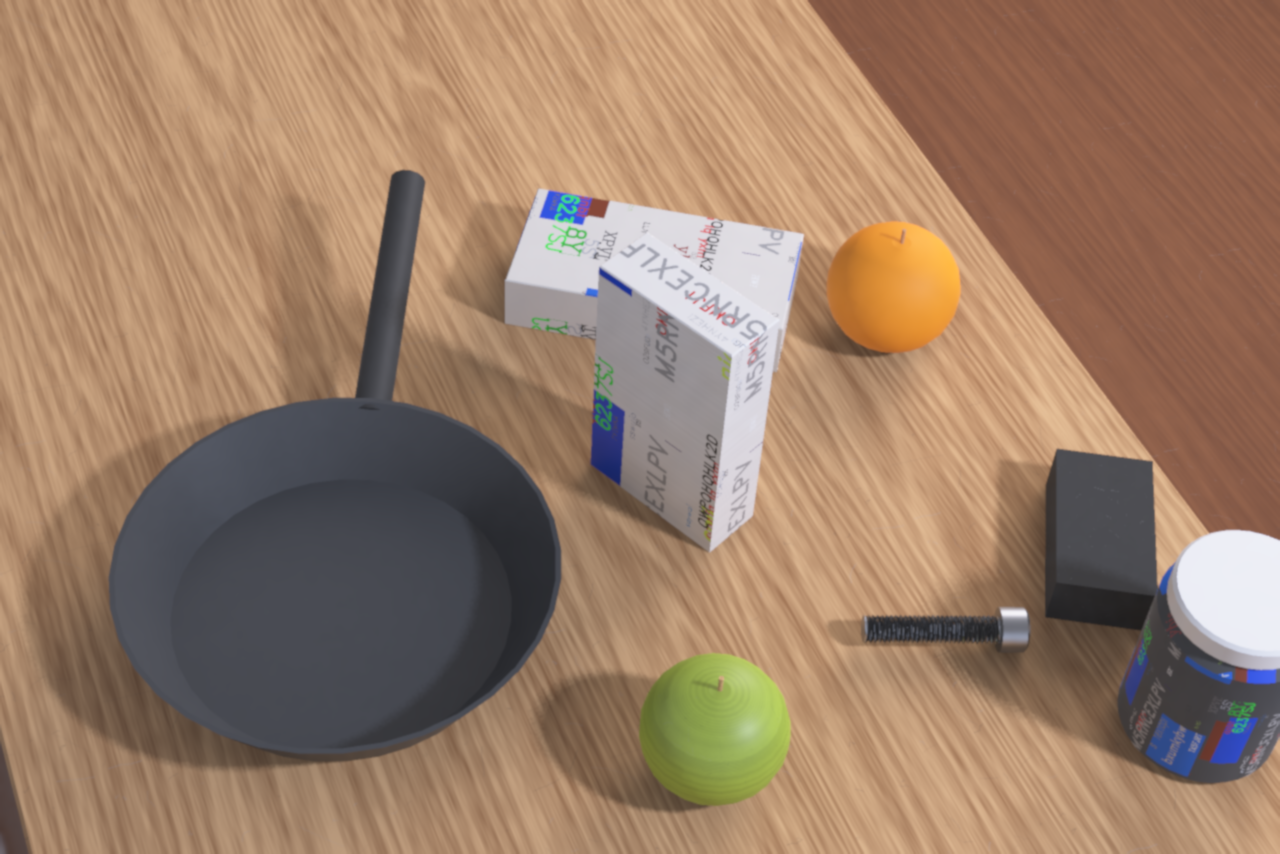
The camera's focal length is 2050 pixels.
The width across the block at pixel column 1100, row 539 works out to 61 mm.
Seen from the camera, the bolt lies at a depth of 1121 mm.
